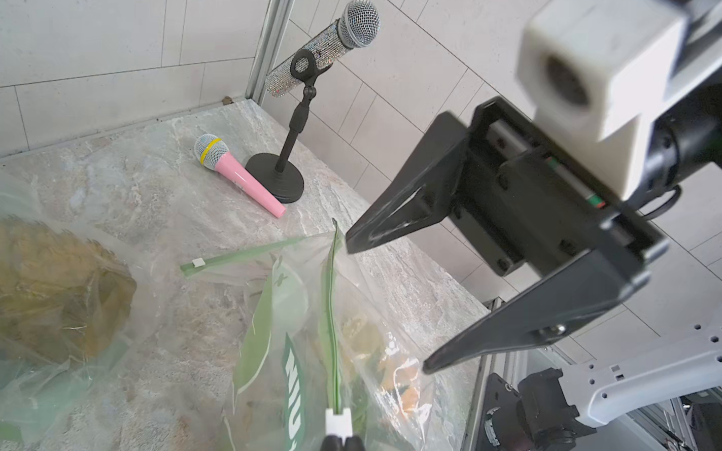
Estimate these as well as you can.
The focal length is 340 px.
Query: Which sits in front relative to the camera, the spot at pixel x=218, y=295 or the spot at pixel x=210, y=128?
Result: spot at pixel x=218, y=295
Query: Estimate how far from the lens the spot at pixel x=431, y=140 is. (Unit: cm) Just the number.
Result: 19.2
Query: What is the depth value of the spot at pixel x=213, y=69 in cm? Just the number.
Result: 66.5
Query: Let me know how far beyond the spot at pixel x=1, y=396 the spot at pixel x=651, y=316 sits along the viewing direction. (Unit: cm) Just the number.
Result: 44.7
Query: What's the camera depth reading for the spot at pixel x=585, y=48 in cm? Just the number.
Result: 10.5
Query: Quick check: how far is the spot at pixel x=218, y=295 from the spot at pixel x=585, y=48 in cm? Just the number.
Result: 43.8
